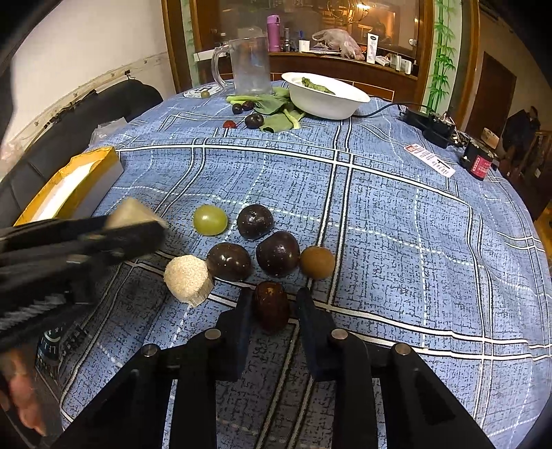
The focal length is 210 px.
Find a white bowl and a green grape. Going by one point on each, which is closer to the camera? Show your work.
White bowl: pixel (324, 104), depth ≈ 26.2 cm
Green grape: pixel (209, 220), depth ≈ 15.0 cm
Depths: 15.0 < 26.2
Closer: green grape
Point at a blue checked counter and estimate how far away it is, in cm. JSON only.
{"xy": [397, 214], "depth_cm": 17.1}
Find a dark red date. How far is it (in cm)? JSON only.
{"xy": [271, 306], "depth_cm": 10.8}
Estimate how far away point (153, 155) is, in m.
0.234
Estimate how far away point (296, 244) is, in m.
0.130
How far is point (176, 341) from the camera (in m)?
0.110
